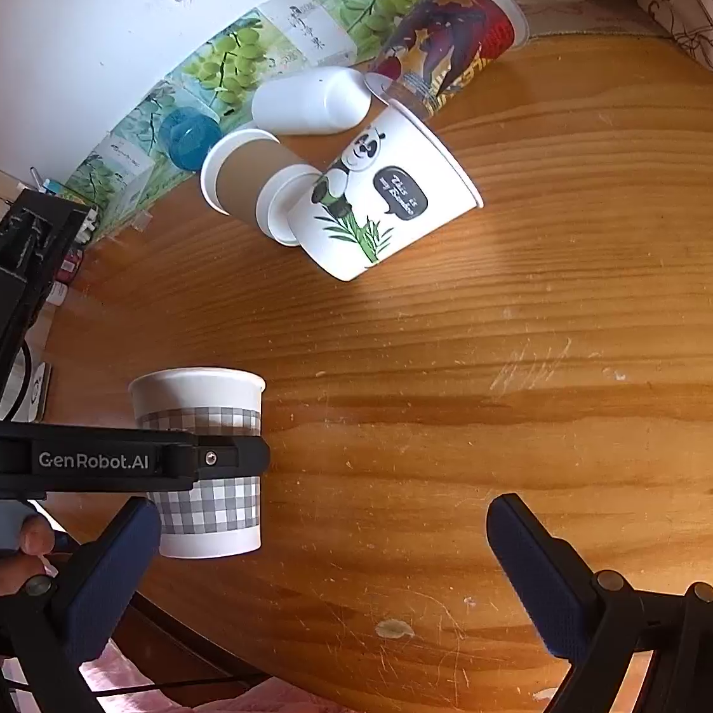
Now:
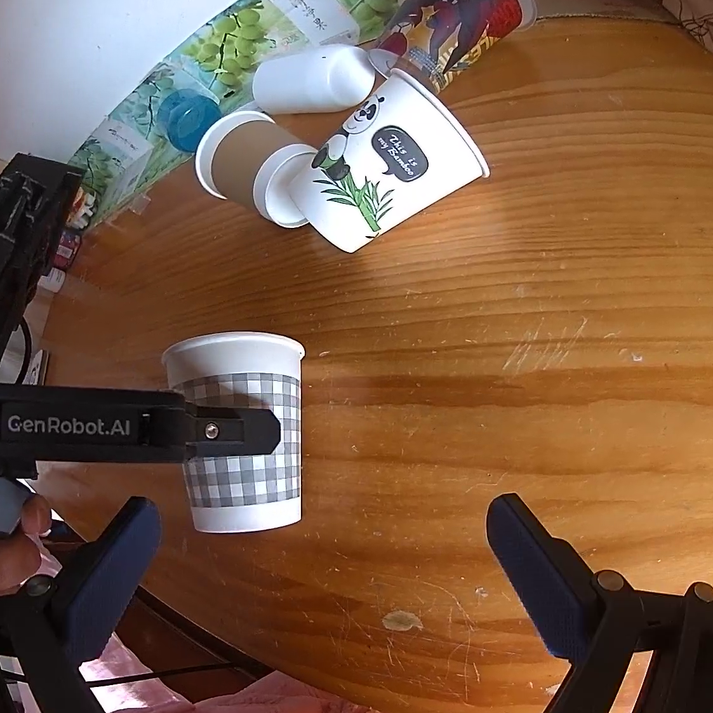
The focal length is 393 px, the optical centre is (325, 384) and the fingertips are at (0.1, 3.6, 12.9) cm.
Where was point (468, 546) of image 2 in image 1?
[458, 557]
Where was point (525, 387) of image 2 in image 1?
[512, 406]
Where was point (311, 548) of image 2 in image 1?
[308, 560]
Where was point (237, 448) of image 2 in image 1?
[232, 473]
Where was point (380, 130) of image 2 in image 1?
[382, 170]
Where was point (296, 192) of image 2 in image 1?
[296, 222]
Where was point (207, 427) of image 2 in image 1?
[207, 455]
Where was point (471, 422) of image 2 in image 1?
[460, 440]
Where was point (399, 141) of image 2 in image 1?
[400, 182]
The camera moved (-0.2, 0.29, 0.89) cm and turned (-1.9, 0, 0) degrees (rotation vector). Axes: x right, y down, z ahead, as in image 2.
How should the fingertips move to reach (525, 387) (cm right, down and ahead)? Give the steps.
Same point in image 1: (512, 406)
Lens distortion: too large to triangulate
Depth ≈ 14.7 cm
Right of the camera ≈ 8.2 cm
Down from the camera ≈ 0.1 cm
Offset = (right, down, depth) - fingertips = (8.2, 0.1, 14.7) - (0.1, 3.6, 12.9) = (8.1, -3.5, 1.8) cm
Between the fingers? no
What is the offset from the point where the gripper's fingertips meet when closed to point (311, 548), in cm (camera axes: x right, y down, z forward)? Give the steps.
Same point in image 1: (308, 560)
Lens distortion: small
With the camera's turn undone = (308, 560) rotated by (1.9, 0, 0) degrees = (308, 545)
Disparity in x = 308 - 311 = -3 px, too small to triangulate
Depth ≈ 18.4 cm
Right of the camera ≈ -0.7 cm
Down from the camera ≈ 8.2 cm
Offset = (right, down, depth) - fingertips = (-0.7, 8.2, 18.4) - (0.1, 3.6, 12.9) = (-0.8, 4.6, 5.5) cm
Between the fingers? no
